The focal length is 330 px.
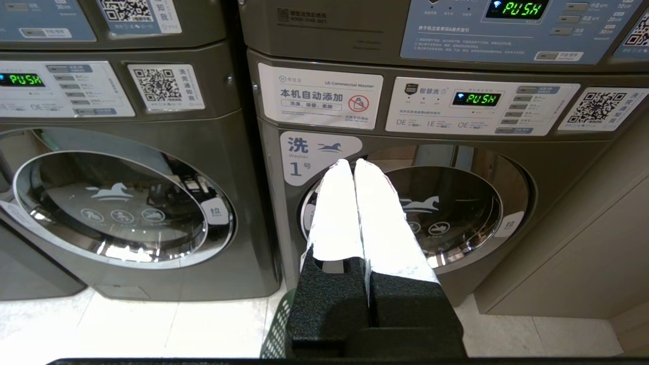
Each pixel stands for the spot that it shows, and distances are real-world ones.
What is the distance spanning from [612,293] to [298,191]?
1106mm

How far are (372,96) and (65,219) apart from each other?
82.7 cm

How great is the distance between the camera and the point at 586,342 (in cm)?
117.1

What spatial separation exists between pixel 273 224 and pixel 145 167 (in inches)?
14.72

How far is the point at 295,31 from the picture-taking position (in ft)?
1.445

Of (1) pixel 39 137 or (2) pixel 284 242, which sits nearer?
(1) pixel 39 137

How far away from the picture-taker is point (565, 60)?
1.496 feet

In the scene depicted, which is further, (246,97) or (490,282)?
(490,282)

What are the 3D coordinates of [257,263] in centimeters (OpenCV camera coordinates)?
(-20.8, 24.9, 102.7)

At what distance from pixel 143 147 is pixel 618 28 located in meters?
0.774

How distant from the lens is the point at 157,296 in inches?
45.78

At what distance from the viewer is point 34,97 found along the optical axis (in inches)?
20.88

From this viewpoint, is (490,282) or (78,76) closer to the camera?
(78,76)

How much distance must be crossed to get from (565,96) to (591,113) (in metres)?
0.081

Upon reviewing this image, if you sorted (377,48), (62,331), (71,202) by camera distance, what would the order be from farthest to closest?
(62,331), (71,202), (377,48)

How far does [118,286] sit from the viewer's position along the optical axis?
1.090m

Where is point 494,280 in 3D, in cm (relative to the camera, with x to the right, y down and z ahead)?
(58.8, 33.7, 113.6)

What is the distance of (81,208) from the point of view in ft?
2.597

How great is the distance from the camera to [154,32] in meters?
0.464

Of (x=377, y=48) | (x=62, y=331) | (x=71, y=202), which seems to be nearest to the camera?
(x=377, y=48)

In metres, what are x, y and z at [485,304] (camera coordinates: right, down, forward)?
(0.595, 0.447, 1.208)

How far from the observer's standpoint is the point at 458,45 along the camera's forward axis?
0.437m

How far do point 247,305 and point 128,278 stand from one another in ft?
1.350
